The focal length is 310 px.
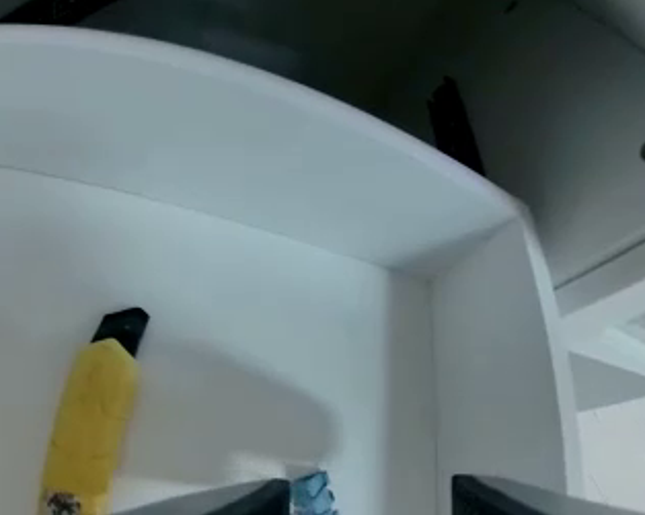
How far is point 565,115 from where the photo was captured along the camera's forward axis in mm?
162

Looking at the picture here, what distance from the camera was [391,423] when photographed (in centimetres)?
14.3

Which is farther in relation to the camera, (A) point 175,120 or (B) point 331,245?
(B) point 331,245

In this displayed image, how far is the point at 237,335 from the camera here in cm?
14.3

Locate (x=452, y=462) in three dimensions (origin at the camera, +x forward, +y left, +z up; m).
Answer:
(0.126, -0.065, -0.104)

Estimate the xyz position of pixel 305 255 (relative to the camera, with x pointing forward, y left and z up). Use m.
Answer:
(0.178, 0.010, 0.001)

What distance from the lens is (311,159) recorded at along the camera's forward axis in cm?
13.9

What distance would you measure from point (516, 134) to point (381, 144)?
14.3 cm

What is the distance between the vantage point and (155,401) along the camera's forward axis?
117mm

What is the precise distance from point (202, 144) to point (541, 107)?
0.712ft

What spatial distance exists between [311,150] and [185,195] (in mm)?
70

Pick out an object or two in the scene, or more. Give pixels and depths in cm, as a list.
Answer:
- open drawer (483, 366): 13.2 cm
- yellow box cutter (89, 423): 9.6 cm

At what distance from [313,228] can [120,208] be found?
0.102 metres

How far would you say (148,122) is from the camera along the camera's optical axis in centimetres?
12.8

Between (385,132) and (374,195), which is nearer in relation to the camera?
(385,132)

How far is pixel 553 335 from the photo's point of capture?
0.107 m

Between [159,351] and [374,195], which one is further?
[374,195]

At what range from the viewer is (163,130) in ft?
0.429
